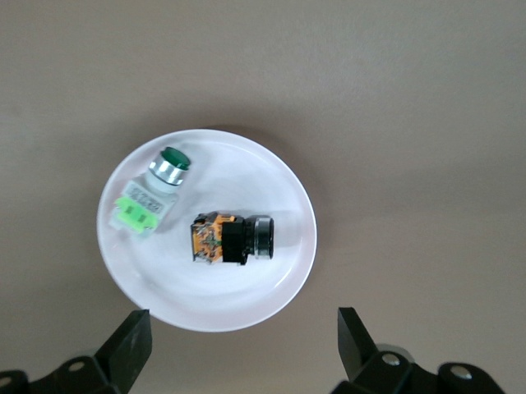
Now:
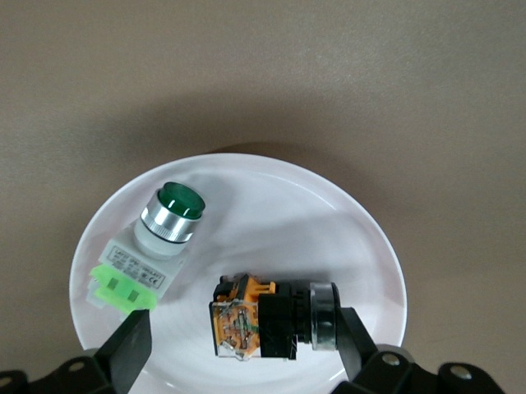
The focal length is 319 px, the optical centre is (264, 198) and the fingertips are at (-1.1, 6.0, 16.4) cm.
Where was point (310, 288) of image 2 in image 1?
[256, 220]
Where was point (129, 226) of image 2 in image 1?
[141, 174]
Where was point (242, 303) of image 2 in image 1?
[212, 225]
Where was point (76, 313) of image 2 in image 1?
[102, 233]
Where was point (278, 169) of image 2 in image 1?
[241, 143]
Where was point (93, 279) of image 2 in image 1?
[116, 207]
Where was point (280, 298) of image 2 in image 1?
[236, 223]
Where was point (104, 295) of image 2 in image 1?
[123, 217]
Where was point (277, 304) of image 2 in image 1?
[234, 227]
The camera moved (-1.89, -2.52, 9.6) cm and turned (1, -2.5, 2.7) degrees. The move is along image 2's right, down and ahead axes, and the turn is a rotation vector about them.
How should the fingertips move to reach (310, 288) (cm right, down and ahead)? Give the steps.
In image 1: (256, 220)
Lens distortion: small
Corrected for the turn = (256, 220) rotated by (-1, 2.5, -2.7) degrees = (271, 226)
Disparity in y = 226 - 288 = -62 px
Pixels from centre = 226 - 198 = 28 px
Depth = (focal length * move down - pixels from centre * move ahead) / disparity = (319 * (-2.52) - 28 * 9.6) / (-62) = (-803.88 - 268.8) / (-62) = -1072.68 / (-62) = 17.3 cm
Right of the camera = (x - centre x) * depth / focal length = (310 - 264) * 17.3 / 319 = 2.5 cm
Down from the camera = (y - centre y) * depth / focal length = (288 - 198) * 17.3 / 319 = 4.9 cm
From the fingertips = (right, down, depth) - fingertips = (2.5, 4.9, 17.3) - (-1.1, 6.0, 16.4) = (3.6, -1.1, 0.9) cm
Between the fingers? maybe
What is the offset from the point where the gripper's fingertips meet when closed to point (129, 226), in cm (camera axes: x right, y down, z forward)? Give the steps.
In image 1: (141, 174)
Lens distortion: small
Corrected for the turn = (141, 174) rotated by (-1, 2.5, -2.7) degrees = (156, 185)
Disparity in y = 185 - 226 = -41 px
Pixels from centre = 185 - 198 = -13 px
Depth = (focal length * move down - pixels from centre * move ahead) / disparity = (319 * (-2.52) - (-13) * 9.6) / (-41) = (-803.88 - (-124.8)) / (-41) = -679.08 / (-41) = 16.6 cm
Right of the camera = (x - centre x) * depth / focal length = (129 - 264) * 16.6 / 319 = -7.0 cm
Down from the camera = (y - centre y) * depth / focal length = (226 - 198) * 16.6 / 319 = 1.5 cm
From the fingertips = (right, down, depth) - fingertips = (-7.0, 1.5, 16.6) - (-1.1, 6.0, 16.4) = (-5.9, -4.5, 0.2) cm
Between the fingers? no
